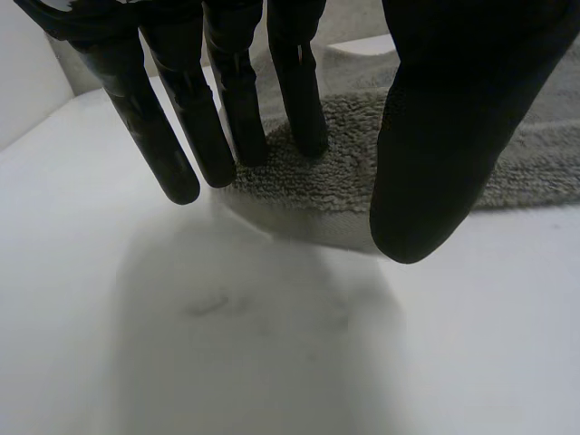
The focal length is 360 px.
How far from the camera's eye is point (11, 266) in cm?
20.4

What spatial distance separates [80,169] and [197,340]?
9.69 inches

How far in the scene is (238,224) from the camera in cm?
18.8

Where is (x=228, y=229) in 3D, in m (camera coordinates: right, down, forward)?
(-0.033, 0.005, 0.187)

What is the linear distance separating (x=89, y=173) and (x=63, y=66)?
0.422 meters

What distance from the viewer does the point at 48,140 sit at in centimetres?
40.1

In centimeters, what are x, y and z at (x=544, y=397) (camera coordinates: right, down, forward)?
(7.1, 5.0, 10.0)

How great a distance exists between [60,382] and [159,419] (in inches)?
1.90

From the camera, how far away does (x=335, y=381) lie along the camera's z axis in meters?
0.111

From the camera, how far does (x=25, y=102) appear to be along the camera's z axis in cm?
47.2

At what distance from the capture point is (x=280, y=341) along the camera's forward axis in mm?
126

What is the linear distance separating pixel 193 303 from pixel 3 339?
0.292ft

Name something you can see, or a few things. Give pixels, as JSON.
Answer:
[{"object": "towel", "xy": [335, 173]}]

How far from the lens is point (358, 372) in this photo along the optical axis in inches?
4.42

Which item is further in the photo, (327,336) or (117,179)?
(117,179)

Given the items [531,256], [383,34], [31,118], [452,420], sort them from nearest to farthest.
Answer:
[452,420], [531,256], [31,118], [383,34]

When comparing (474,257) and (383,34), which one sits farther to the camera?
(383,34)

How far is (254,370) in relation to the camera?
11.9cm
